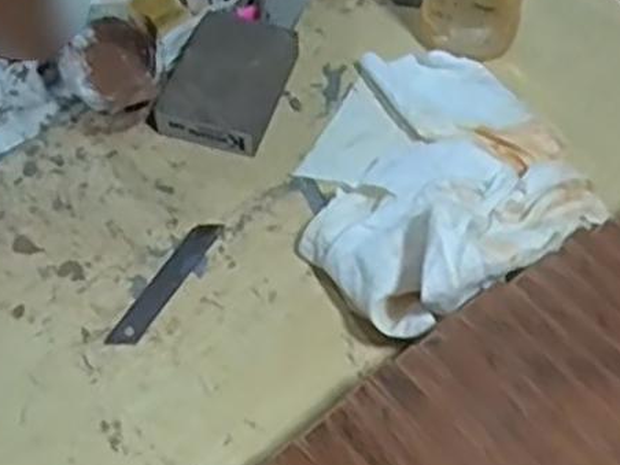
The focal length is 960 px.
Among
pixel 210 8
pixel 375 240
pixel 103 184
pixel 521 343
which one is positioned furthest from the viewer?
pixel 210 8

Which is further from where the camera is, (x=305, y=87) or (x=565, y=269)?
(x=305, y=87)

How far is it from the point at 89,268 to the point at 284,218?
0.123 meters

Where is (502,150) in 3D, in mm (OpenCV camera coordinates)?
(126, -54, 616)

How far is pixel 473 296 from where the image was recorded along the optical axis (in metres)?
0.519

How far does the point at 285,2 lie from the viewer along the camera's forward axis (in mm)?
668

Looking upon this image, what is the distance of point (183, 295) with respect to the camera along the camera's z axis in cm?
57.9

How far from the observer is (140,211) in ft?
2.006

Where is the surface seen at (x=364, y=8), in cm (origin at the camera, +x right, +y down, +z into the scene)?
(4.1, -17.0, 72.0)

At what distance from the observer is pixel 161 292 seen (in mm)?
581

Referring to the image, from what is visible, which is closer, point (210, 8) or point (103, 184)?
point (103, 184)

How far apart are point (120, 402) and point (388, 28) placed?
0.337m

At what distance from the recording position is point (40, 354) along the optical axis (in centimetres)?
55.9

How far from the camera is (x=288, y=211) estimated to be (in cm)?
61.4

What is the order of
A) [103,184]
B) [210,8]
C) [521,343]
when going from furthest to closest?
1. [210,8]
2. [103,184]
3. [521,343]

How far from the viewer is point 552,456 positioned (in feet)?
1.506

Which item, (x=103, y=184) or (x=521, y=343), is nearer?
(x=521, y=343)

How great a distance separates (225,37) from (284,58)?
0.044 meters

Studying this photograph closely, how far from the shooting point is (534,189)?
1.839ft

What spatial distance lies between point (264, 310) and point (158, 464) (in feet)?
0.355

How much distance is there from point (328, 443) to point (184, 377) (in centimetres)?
12.1

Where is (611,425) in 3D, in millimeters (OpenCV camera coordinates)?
(149, 96, 469)

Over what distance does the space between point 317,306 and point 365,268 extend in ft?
0.162
